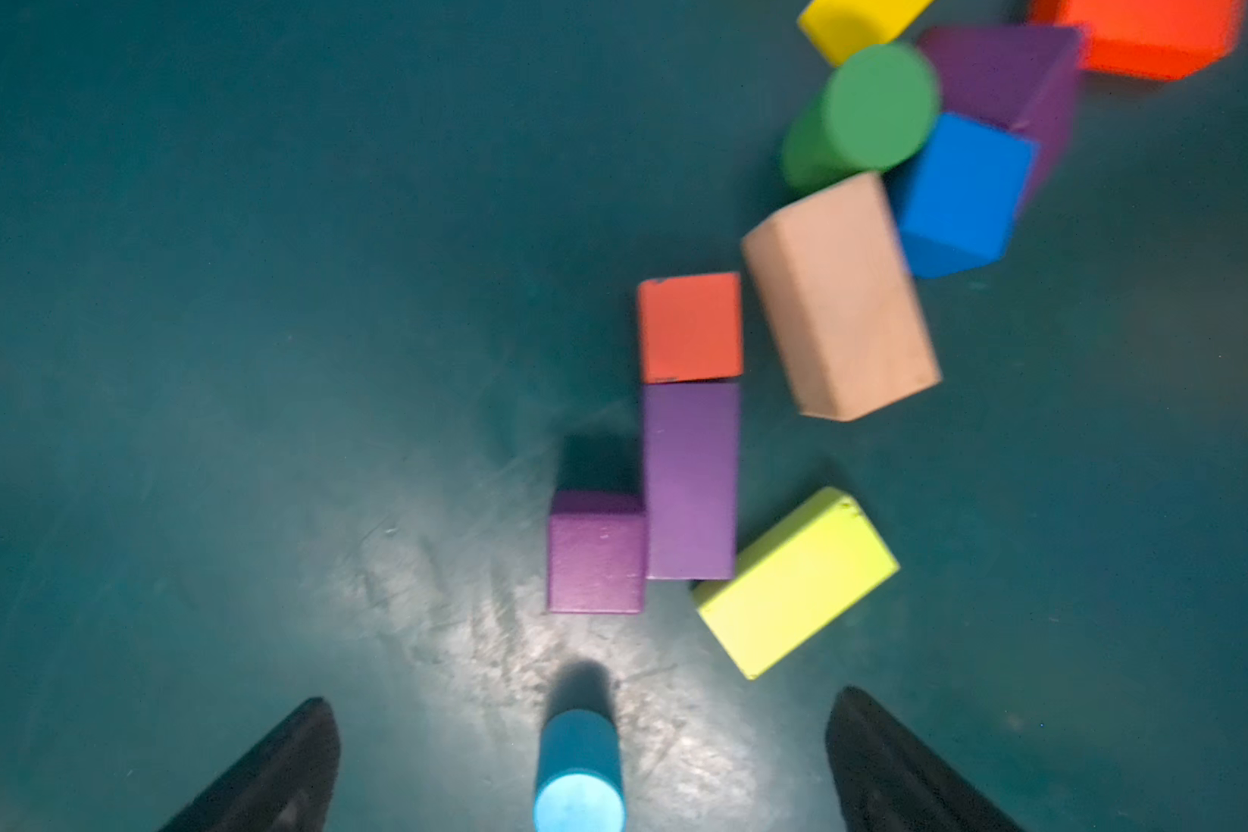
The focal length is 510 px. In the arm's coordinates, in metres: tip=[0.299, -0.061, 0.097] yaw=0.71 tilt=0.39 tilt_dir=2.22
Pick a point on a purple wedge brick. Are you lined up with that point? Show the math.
Purple wedge brick: pixel (691, 413)
Where the gripper would land: (573, 579)
Gap right in the image ~ 0.038 m
Gap up in the image ~ 0.045 m
Image right, in the arm's axes = (cos(yaw), sin(yaw)) = (cos(0.71), sin(0.71)) = (0.758, 0.652)
Image up, in the arm's axes = (-sin(yaw), cos(yaw)) = (-0.652, 0.758)
Move = gap right * image right + gap up * image up = 0.038 * (0.758, 0.652) + 0.045 * (-0.652, 0.758) = (-0.001, 0.059) m
New position = tip + move = (0.299, -0.061) + (-0.001, 0.059) = (0.298, -0.002) m
Length of the move = sqrt((-0.001)**2 + 0.059**2) = 0.059 m
Lined up (within 0.02 m)? 0.059 >= 0.02, so no
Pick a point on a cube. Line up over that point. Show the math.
Cube: pixel (823, 558)
Where the gripper would land: (573, 579)
Gap right in the image ~ 0.081 m
Gap up in the image ~ 0.001 m
Image right, in the arm's axes = (cos(yaw), sin(yaw)) = (cos(0.71), sin(0.71)) = (0.758, 0.652)
Image up, in the arm's axes = (-sin(yaw), cos(yaw)) = (-0.652, 0.758)
Move = gap right * image right + gap up * image up = 0.081 * (0.758, 0.652) + 0.001 * (-0.652, 0.758) = (0.061, 0.054) m
New position = tip + move = (0.299, -0.061) + (0.061, 0.054) = (0.360, -0.007) m
Length of the move = sqrt(0.061**2 + 0.054**2) = 0.081 m
Lined up already (within 0.02 m)? 0.081 >= 0.02, so no
